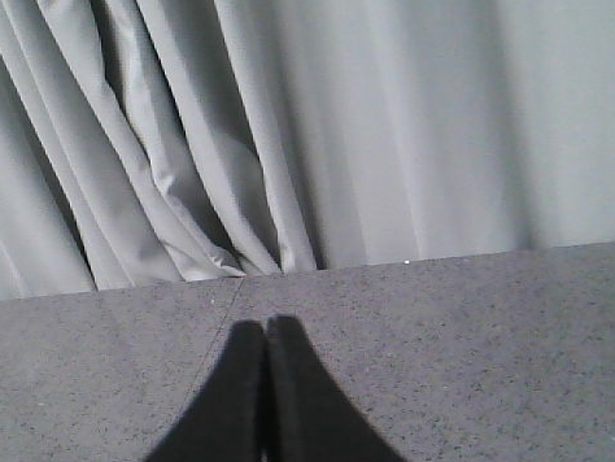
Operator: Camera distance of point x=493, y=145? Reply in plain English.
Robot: The range from the camera to point x=493, y=145 is 609 millimetres.
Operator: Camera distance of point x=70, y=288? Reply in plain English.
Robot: The range from the camera to point x=70, y=288 is 795 millimetres.
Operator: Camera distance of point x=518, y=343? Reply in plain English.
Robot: The range from the camera to point x=518, y=343 is 531 millimetres.
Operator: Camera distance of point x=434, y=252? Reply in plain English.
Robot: The range from the camera to point x=434, y=252 is 671 millimetres.
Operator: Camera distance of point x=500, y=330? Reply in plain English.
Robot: The range from the camera to point x=500, y=330 is 550 millimetres.
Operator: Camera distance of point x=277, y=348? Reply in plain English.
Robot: The range from the camera to point x=277, y=348 is 100 millimetres.
